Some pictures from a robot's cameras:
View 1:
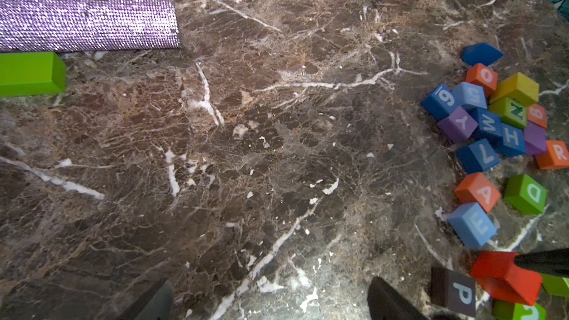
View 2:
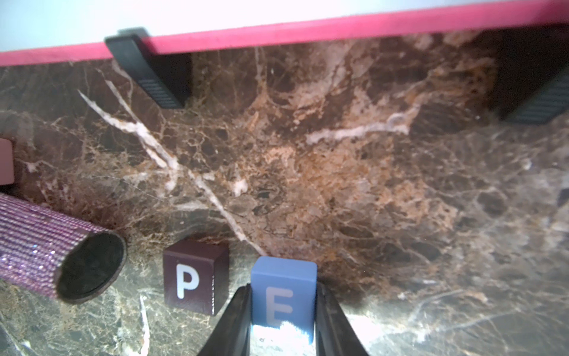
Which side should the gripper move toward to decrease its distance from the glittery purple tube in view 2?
left
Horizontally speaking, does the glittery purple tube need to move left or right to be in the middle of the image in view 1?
right
